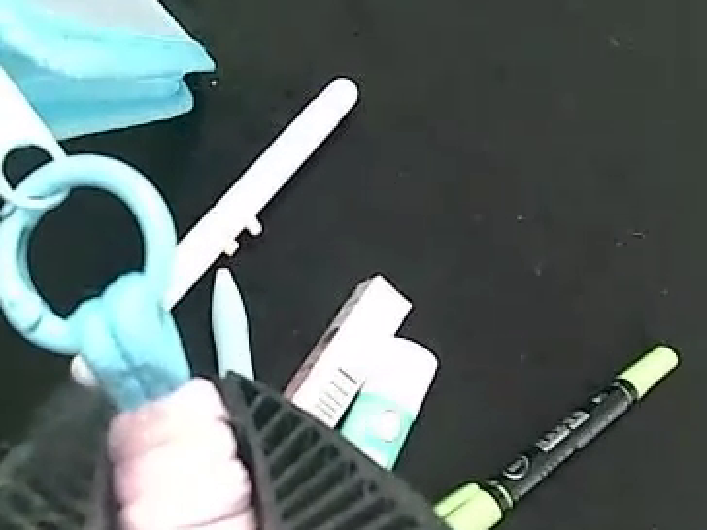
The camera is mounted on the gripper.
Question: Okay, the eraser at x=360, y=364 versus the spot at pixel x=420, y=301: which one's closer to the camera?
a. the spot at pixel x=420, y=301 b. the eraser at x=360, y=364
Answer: b

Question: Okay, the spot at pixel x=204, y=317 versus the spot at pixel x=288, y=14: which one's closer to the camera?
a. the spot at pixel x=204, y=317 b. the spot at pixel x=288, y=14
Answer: a

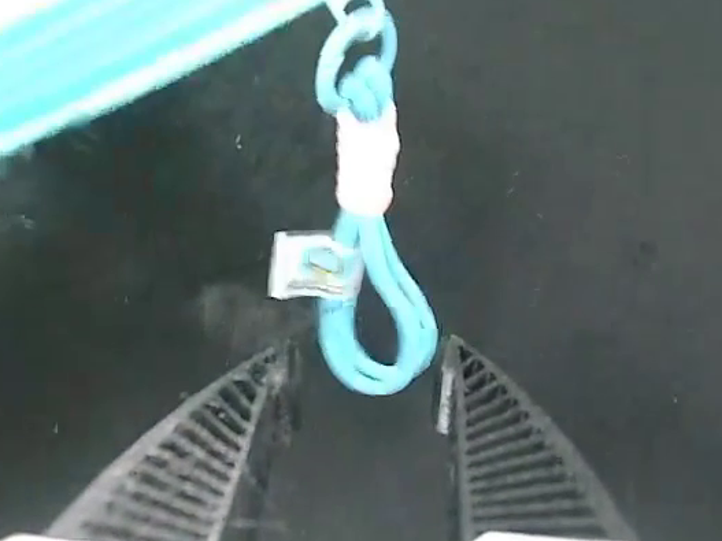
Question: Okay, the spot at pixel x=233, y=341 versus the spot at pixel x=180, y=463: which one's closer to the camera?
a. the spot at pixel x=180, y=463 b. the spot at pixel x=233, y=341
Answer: a

